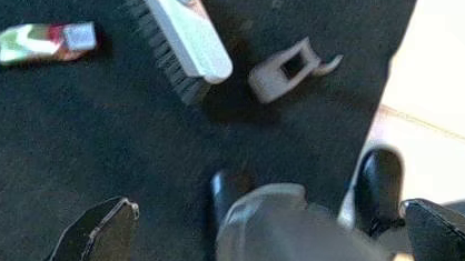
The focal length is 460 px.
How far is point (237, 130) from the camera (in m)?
0.647
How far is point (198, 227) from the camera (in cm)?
64.8
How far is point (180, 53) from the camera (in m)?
0.541
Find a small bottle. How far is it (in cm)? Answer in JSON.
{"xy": [32, 43], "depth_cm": 58.0}
